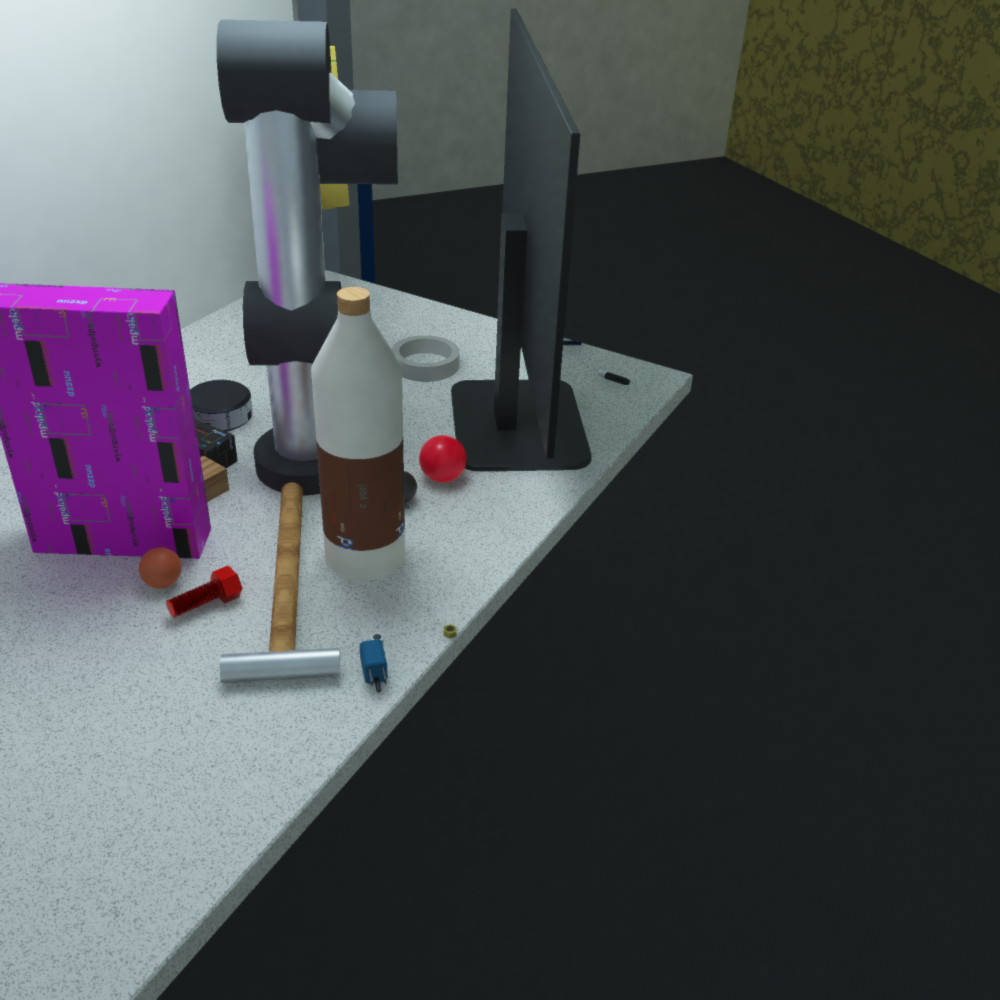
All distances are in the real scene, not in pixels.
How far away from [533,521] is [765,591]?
4.317 ft

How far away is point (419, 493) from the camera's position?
4.112 feet

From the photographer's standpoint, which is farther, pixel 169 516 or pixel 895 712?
pixel 895 712

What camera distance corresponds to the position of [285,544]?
1.122m

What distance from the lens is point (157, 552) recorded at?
1075 mm

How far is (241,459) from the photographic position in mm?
1298

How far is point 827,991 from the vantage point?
1610 mm

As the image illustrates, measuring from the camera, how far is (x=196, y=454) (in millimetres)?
1108

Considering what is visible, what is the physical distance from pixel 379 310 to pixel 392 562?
0.655 metres

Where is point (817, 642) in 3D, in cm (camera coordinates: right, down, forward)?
(68.6, 30.8, 225.5)

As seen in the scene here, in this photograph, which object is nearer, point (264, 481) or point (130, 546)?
point (130, 546)

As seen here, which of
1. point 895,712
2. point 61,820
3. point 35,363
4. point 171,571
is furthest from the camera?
point 895,712

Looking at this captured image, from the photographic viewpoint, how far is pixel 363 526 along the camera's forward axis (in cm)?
107.7

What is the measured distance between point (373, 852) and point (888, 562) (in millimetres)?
1422

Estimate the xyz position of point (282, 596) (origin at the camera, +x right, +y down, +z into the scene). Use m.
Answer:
(-0.220, 0.097, 1.053)

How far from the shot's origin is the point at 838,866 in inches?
70.68

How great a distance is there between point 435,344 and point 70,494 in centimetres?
61.3
